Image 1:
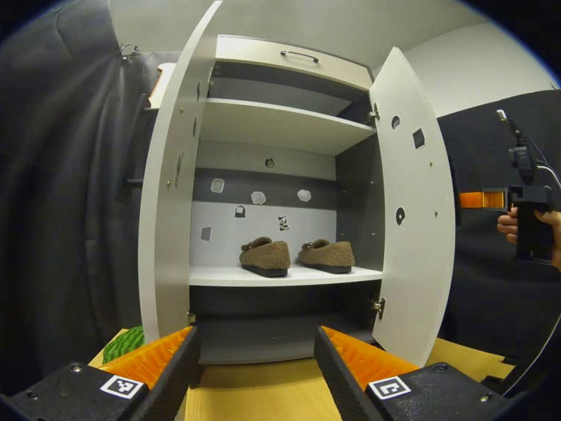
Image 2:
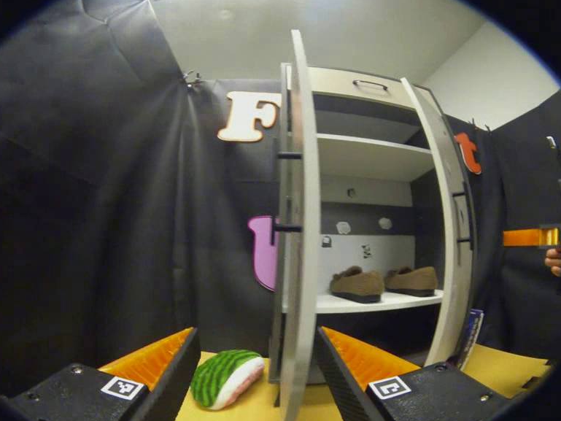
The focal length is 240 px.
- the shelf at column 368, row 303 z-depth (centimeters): 47.6
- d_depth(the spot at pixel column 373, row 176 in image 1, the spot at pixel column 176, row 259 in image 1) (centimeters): 33.7
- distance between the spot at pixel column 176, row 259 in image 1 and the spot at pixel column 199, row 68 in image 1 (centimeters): 32.7
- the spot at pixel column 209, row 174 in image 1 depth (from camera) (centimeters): 71.0
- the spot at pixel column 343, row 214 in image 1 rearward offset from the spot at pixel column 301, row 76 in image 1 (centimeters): 17.3
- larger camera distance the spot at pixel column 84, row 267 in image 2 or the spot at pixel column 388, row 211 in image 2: spot at pixel column 388, row 211 in image 2
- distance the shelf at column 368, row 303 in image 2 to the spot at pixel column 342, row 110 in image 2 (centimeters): 63.1
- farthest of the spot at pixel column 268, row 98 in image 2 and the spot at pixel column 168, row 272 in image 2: spot at pixel column 268, row 98 in image 2
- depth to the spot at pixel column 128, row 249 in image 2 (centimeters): 54.7
